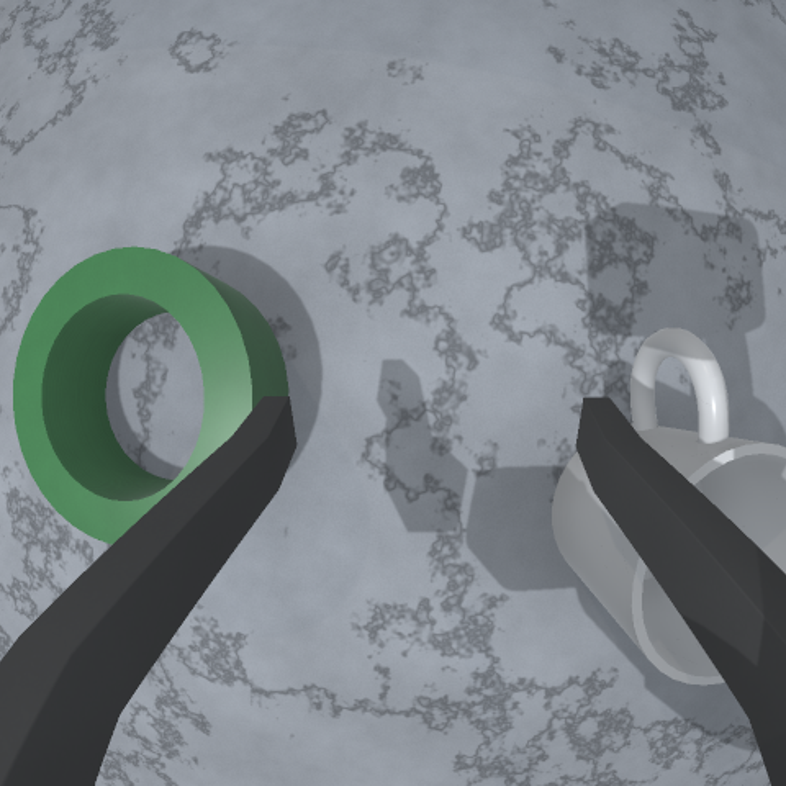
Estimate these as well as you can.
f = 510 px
Sideways, where's the roll of tape at (81, 369) compared to the fingertips? (in cm) Digits only. Use signs: + is left.
15.3
how far should the hand go to the side and up or down to be in front of the mug at (740, 488)
(in cm) Digits only. Use signs: + is left and down.
[-12.2, 4.5]
What offset, measured in the gripper's frame, separates the fingertips from the spot at (92, 431)? (in cm) Digits only. Use signs: + is left and down and forward.
[15.2, 3.5, 4.4]
How far forward along the tool axis does the roll of tape at (81, 369) sit relative to the gripper's fingertips? (in cm) Digits only.
5.1
Give me the side offset to the spot at (734, 416), measured from the fingertips. (in cm) Digits only. Count left as positive.
-14.2
Could you tell me how far to the left or right the spot at (151, 339) is from the fingers? (in cm) Digits only. Count left as positive.
13.0
If the gripper moves 1 cm in the direction it points, is it still short of the mug at (740, 488), or not? Answer yes or no.
yes
How far back from the lens is the spot at (151, 339)? (in cm) Digits only.
20.9
